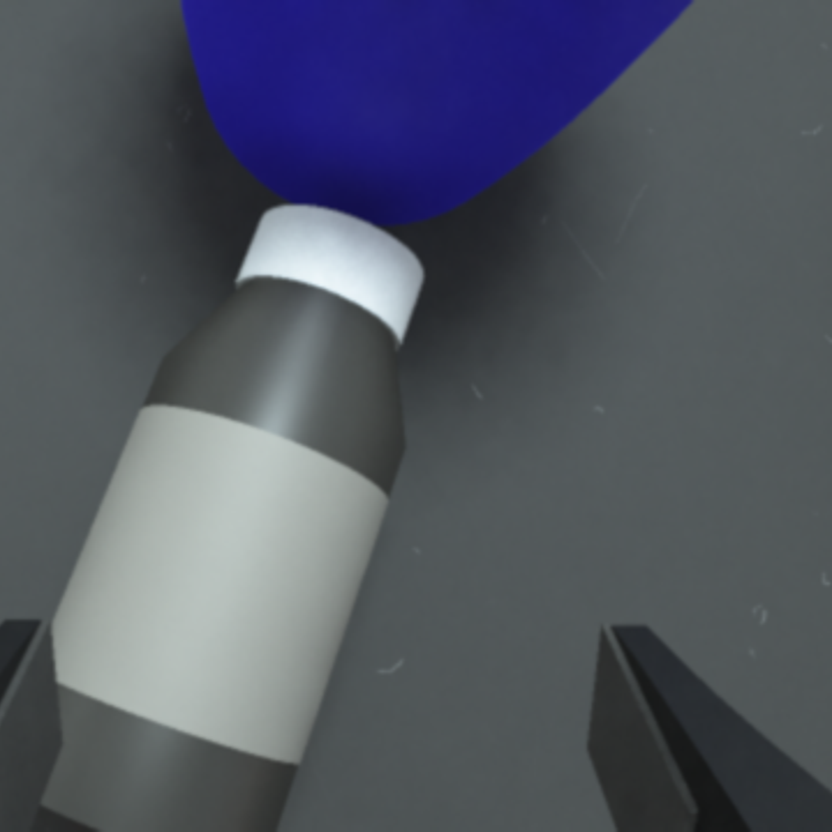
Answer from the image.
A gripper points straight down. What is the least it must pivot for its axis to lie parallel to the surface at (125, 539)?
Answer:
roughly 45°
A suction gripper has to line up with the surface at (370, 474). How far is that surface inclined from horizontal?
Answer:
roughly 48°
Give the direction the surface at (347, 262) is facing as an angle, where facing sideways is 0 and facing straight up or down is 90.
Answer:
roughly 86°
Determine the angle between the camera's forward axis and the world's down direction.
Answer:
roughly 19°
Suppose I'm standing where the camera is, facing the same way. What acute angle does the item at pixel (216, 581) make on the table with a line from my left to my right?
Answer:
roughly 72°
